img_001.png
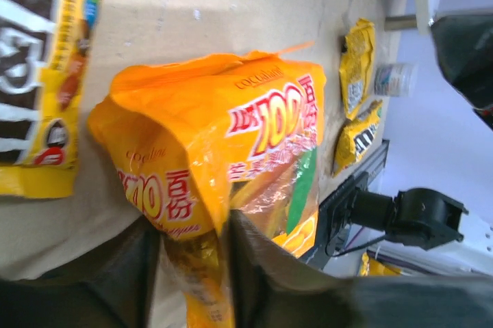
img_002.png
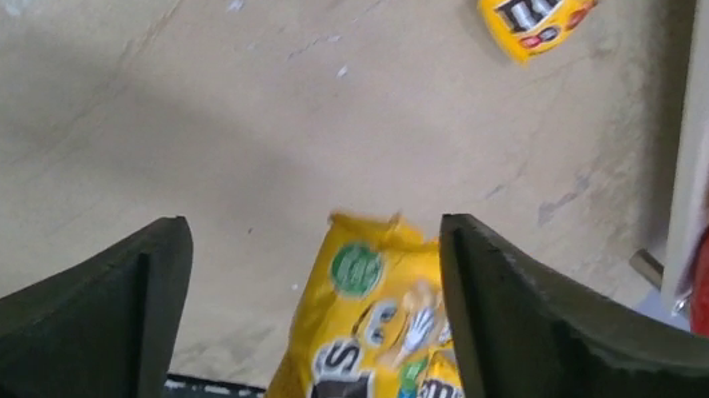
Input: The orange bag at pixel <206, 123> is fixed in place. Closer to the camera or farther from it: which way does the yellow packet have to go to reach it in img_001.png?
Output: Closer
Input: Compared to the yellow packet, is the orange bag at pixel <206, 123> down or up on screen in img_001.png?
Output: Down
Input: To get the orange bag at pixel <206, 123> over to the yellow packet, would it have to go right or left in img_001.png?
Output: Right
